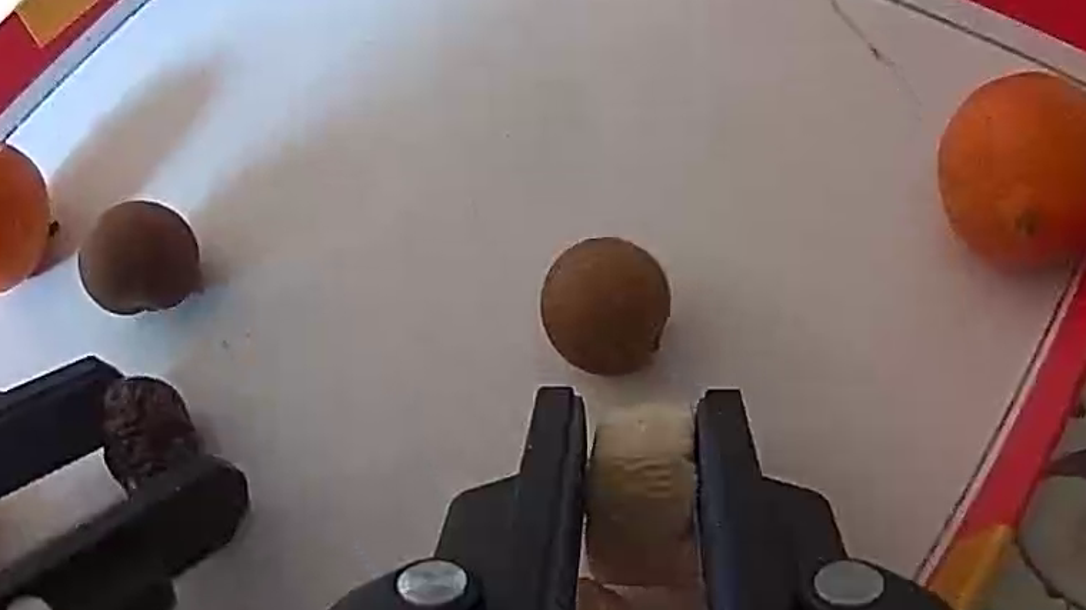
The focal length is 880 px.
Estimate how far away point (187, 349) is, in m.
0.162
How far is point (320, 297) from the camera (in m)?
0.165
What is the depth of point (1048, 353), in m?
0.137
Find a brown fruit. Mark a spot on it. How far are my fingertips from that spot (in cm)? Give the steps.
Where the fingertips would meet: at (644, 428), depth ≈ 12.9 cm
Brown fruit: at (603, 306), depth ≈ 13.7 cm
Ahead = object depth − fingertip depth = 13.7 − 12.9 = 0.8 cm
Right of the fingertips ≈ -0.6 cm
Down from the fingertips ≈ -1.8 cm
Distance = √(ahead² + right² + down²) = √(0.8² + (-0.6)² + (-1.8)²) = 2.1 cm
